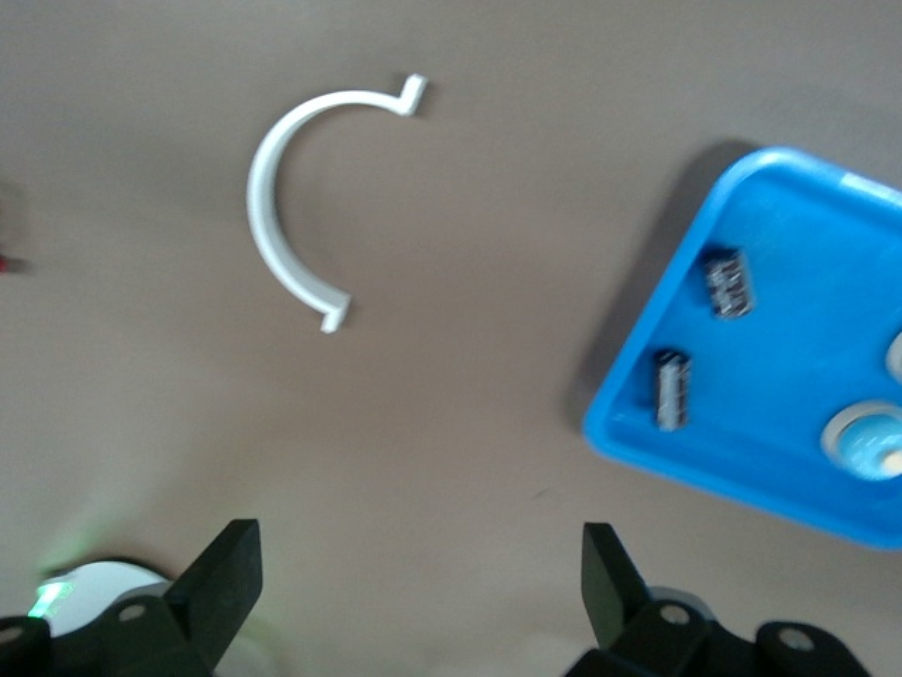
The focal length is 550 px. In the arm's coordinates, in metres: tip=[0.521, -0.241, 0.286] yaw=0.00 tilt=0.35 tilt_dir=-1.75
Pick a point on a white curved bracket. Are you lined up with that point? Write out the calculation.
White curved bracket: pixel (264, 195)
Going straight down, the gripper lands at: (465, 269)
Offset right in the picture ≈ -0.146 m
Offset up in the picture ≈ 0.061 m
Picture right, in the arm's axes = (cos(yaw), sin(yaw)) = (cos(0.00), sin(0.00)) = (1.000, 0.000)
Picture up, in the arm's axes = (-sin(yaw), cos(yaw)) = (0.000, 1.000)
Move = offset right × picture right + offset up × picture up = -0.146 × (1.000, 0.000) + 0.061 × (0.000, 1.000) = (-0.146, 0.061) m
Goal = tip + move = (0.521, -0.241) + (-0.146, 0.061) = (0.375, -0.180) m
Length of the move = √((-0.146)² + 0.061²) = 0.158 m
Lined up (within 0.02 m)? 0.158 ≥ 0.02, so no
